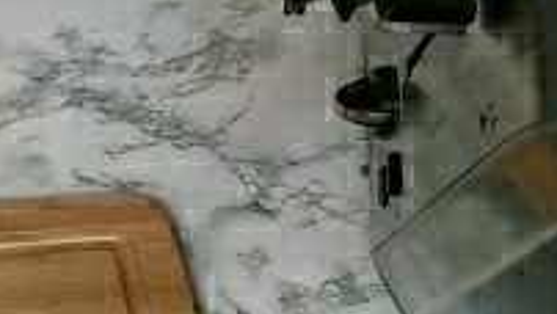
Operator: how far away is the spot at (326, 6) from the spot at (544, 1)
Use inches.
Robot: 7.6
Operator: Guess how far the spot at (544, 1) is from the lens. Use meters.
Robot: 0.220
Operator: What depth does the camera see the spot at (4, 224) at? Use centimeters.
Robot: 33.5
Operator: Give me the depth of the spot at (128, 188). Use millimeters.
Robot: 364
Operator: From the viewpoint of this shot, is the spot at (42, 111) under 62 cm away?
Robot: Yes.
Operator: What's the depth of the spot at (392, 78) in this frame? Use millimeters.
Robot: 317
